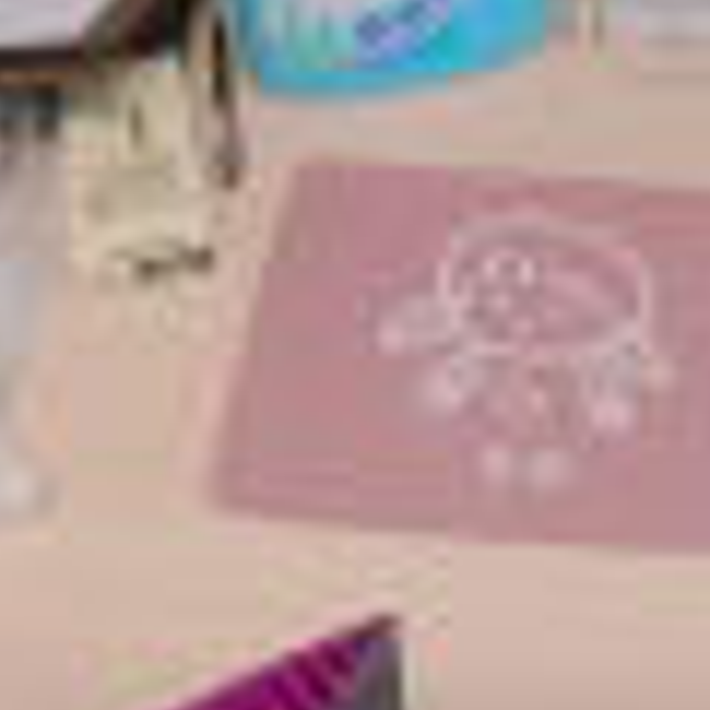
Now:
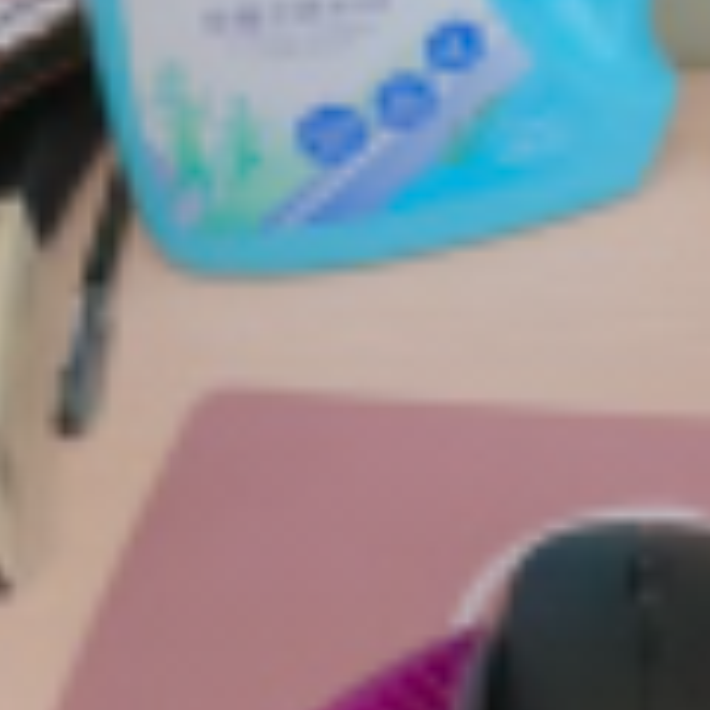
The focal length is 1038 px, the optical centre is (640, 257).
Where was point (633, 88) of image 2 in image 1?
[527, 2]
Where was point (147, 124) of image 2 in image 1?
[272, 20]
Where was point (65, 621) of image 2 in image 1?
[245, 281]
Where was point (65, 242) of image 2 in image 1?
[191, 77]
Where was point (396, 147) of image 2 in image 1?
[404, 35]
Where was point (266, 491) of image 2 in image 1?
[345, 210]
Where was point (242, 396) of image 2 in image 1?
[323, 164]
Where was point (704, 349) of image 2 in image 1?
[558, 144]
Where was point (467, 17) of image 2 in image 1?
out of view
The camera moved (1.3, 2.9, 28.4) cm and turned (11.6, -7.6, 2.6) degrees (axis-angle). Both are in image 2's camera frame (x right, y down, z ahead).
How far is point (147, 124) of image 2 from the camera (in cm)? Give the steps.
Same point in image 1: (272, 20)
Lens distortion: too large to triangulate
Estimated depth ≈ 27.6 cm
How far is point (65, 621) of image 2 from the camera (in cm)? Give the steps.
Same point in image 1: (245, 281)
Lens distortion: too large to triangulate
Estimated depth ≈ 20.9 cm
